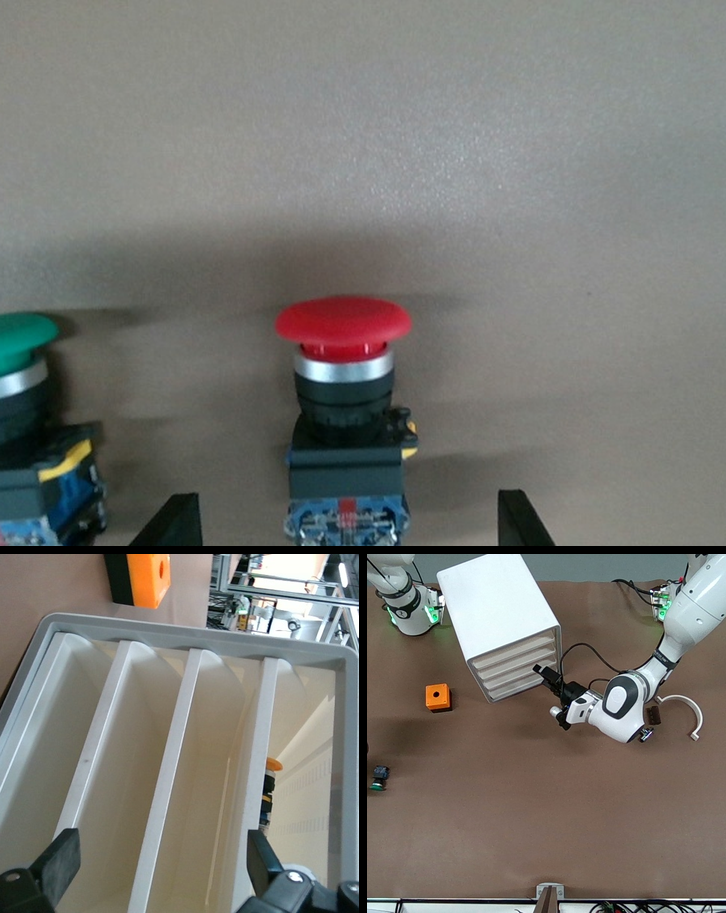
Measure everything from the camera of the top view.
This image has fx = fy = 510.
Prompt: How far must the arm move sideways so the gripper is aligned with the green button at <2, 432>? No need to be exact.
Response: 10 centimetres to the left

